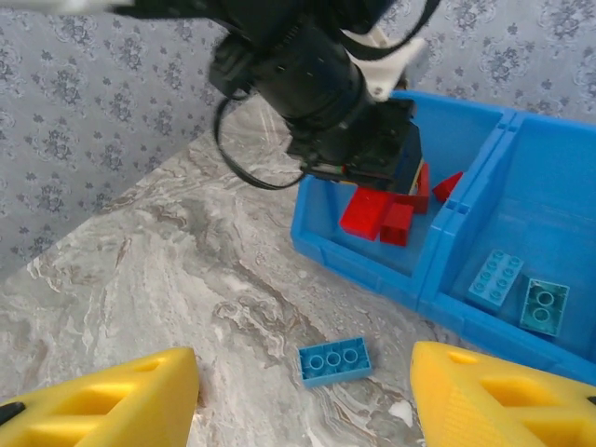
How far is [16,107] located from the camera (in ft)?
1.612

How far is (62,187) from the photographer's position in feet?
1.897

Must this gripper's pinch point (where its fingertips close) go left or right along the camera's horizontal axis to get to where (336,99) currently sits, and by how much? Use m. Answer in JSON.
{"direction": "right", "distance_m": 0.022}

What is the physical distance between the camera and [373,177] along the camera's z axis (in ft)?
0.875

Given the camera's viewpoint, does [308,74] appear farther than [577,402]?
Yes

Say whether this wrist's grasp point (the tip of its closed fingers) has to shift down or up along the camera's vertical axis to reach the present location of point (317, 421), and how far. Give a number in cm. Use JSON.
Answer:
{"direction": "down", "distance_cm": 14.1}

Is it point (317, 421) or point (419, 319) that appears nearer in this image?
point (317, 421)

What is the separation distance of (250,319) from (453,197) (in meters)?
0.245

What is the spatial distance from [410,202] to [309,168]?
8.08 inches

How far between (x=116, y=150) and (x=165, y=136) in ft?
0.322

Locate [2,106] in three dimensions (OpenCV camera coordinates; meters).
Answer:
(-0.395, -0.156, 0.479)

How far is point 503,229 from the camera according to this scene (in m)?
0.425

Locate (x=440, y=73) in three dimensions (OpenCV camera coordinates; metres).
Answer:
(0.217, -0.233, 0.556)

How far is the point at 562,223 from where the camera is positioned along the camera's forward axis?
41.6 cm

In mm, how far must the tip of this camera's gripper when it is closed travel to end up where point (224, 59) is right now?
166

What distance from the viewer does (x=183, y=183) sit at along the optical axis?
591 millimetres

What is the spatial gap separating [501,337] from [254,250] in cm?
28.9

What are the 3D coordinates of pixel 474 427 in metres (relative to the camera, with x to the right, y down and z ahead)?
(0.030, 0.035, 0.062)

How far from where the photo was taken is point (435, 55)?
1.780ft

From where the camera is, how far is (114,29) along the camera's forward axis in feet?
1.811

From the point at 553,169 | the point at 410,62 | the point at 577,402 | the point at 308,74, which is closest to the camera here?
the point at 577,402

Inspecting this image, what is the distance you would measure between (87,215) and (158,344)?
346 millimetres

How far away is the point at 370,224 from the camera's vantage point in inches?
12.65

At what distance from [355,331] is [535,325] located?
17.0cm

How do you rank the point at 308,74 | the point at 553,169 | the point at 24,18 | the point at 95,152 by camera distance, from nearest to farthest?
1. the point at 308,74
2. the point at 553,169
3. the point at 24,18
4. the point at 95,152

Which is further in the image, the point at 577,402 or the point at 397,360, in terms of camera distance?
the point at 397,360

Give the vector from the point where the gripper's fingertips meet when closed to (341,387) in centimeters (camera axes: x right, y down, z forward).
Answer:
(3.8, 11.8, 24.6)
